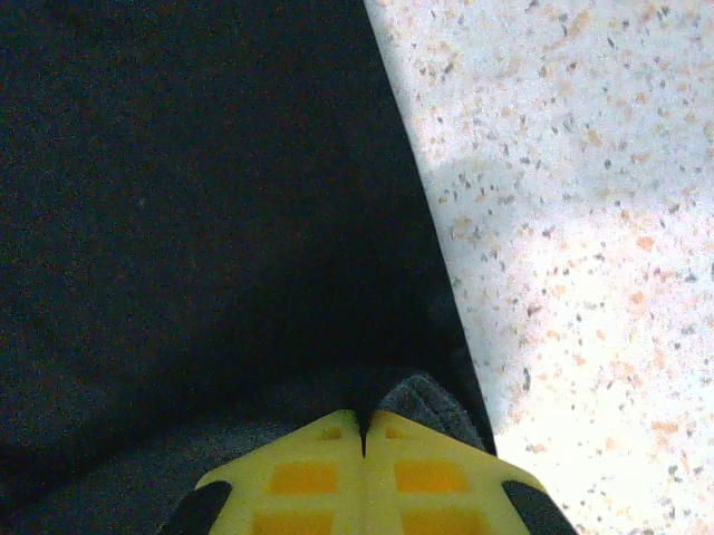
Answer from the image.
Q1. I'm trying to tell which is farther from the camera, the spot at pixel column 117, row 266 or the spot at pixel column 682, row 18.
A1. Between the spot at pixel column 117, row 266 and the spot at pixel column 682, row 18, the more distant from the lens is the spot at pixel column 117, row 266.

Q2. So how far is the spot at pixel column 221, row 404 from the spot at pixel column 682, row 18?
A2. The distance of the spot at pixel column 221, row 404 from the spot at pixel column 682, row 18 is about 19.8 centimetres.

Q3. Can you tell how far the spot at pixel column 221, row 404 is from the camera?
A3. Relative to the camera, the spot at pixel column 221, row 404 sits at a depth of 17.1 centimetres.

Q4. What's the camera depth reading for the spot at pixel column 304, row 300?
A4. The camera sees the spot at pixel column 304, row 300 at a depth of 15.9 centimetres.

